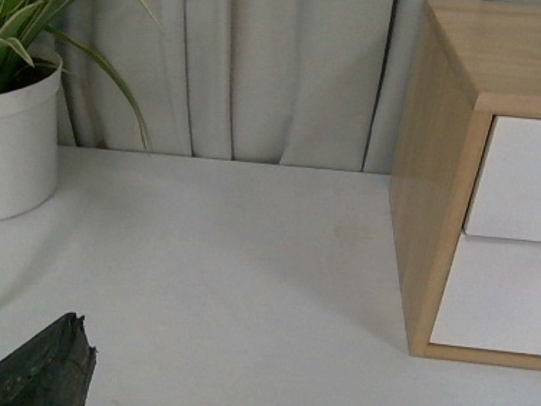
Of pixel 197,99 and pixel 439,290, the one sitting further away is pixel 197,99.
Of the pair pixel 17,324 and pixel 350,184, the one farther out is pixel 350,184.
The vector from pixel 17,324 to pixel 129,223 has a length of 163 mm.
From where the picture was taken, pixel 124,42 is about 621 mm away.
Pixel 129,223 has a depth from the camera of 575 mm.
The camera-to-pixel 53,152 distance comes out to 591 mm.
